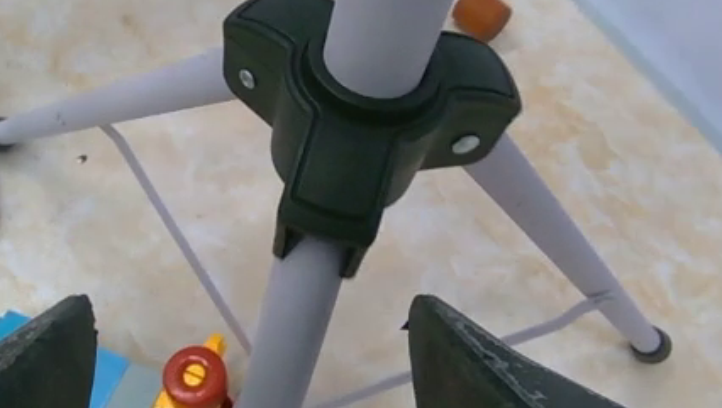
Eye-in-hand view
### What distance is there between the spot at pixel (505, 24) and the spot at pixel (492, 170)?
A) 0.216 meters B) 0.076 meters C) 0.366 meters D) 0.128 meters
C

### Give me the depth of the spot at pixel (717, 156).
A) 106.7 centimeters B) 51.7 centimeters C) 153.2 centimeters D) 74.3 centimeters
B

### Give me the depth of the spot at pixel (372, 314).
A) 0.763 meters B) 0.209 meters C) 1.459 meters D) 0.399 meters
D

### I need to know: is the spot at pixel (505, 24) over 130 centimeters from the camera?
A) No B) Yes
A

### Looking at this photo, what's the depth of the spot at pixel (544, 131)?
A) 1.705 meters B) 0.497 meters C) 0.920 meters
B

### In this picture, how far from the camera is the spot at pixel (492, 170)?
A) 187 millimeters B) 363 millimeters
A

